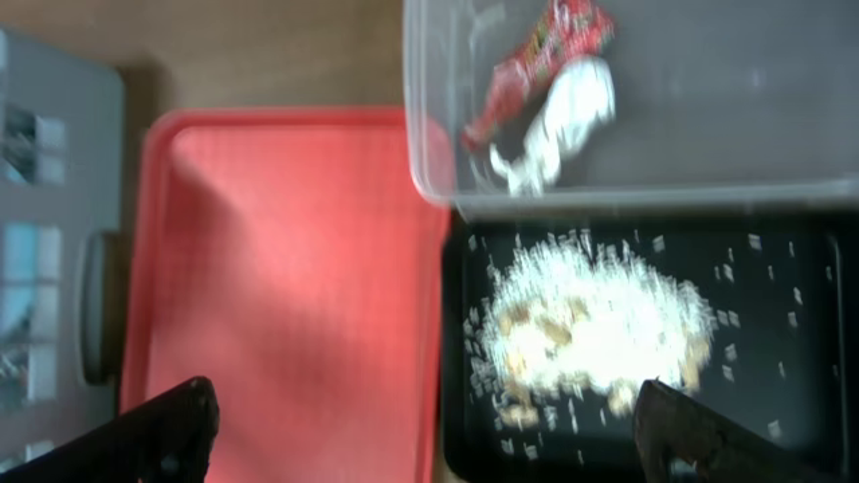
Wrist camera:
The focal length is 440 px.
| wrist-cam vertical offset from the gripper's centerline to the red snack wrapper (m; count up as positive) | +0.079 |
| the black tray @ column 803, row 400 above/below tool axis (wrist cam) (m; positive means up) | -0.143 |
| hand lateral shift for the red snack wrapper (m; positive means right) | +0.106 |
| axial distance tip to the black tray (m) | 0.145 |
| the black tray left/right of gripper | right |
